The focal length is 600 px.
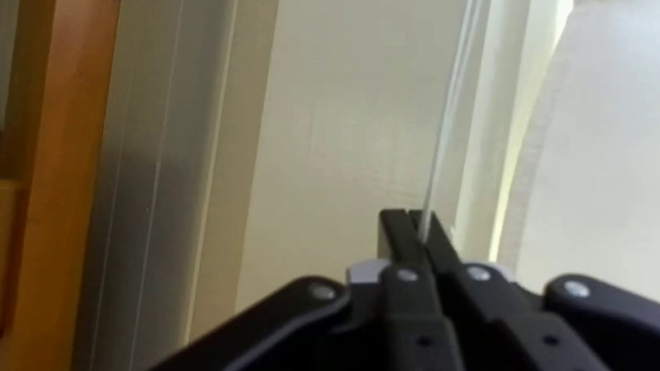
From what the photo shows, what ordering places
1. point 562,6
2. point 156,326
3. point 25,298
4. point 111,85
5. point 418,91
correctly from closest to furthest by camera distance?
1. point 562,6
2. point 418,91
3. point 25,298
4. point 156,326
5. point 111,85

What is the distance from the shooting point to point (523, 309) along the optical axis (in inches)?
4.49

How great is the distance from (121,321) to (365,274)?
44.1 cm

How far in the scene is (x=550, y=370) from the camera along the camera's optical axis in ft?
0.302

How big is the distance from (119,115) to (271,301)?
0.496 m

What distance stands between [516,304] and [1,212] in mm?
342

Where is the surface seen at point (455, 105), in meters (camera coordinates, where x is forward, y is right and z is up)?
(0.270, 0.056, 0.036)

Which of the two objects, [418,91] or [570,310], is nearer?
[570,310]

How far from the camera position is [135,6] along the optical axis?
56.2 centimetres

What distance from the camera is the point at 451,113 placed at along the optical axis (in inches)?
10.63

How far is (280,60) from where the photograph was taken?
0.353m

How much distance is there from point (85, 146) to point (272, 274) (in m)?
0.150

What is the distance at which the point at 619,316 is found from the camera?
0.114 meters

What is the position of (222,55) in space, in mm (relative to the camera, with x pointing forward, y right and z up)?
(441, -80, 97)

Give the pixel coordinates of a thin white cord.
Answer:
[451, 89]

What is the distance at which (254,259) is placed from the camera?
354 millimetres

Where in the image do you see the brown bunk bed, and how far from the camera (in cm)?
(62, 145), 37.0 cm

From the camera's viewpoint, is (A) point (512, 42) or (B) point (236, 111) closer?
(A) point (512, 42)

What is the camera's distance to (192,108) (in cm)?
46.6
